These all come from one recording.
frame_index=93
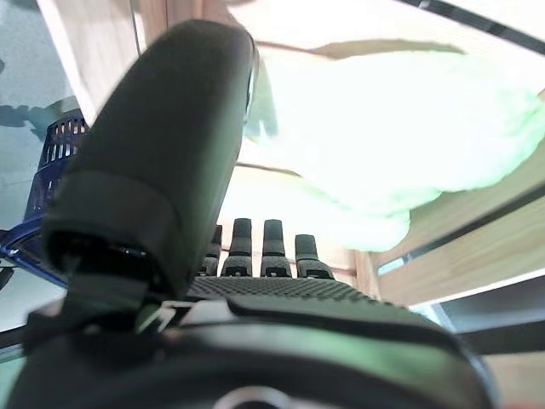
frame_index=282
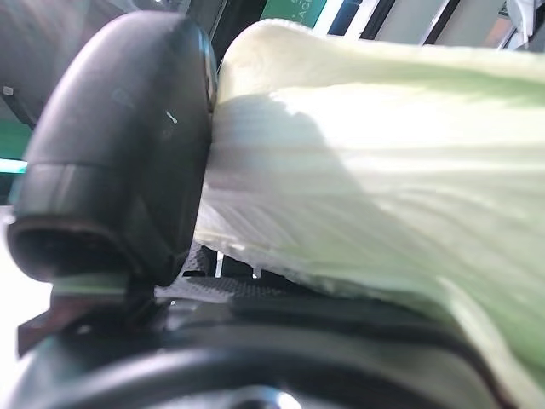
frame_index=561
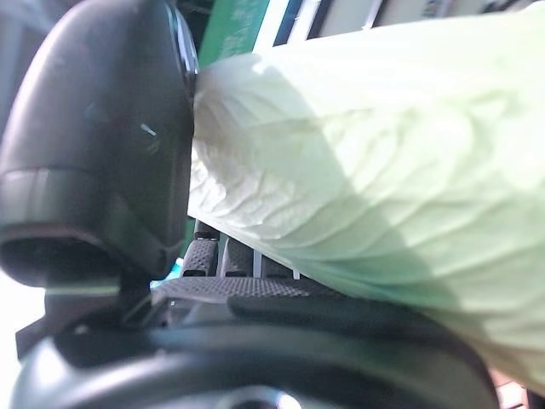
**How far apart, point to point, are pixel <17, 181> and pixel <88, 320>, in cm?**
2.9 centimetres

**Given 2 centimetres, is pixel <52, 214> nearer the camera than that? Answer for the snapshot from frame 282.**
No

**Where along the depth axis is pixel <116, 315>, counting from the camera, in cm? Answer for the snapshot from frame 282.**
5.1 centimetres

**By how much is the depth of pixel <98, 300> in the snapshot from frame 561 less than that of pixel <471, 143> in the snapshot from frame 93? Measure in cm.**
15.8 centimetres

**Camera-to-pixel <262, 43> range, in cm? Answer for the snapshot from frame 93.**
22.1 centimetres

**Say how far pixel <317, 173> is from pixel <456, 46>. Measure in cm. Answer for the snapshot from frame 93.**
14.5 centimetres

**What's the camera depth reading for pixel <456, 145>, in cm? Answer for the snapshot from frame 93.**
21.3 centimetres

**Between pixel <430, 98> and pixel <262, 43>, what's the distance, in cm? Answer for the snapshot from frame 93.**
14.3 centimetres

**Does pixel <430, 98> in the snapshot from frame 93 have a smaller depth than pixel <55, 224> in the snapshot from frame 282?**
No

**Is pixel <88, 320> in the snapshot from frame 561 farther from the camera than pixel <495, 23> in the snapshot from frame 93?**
No

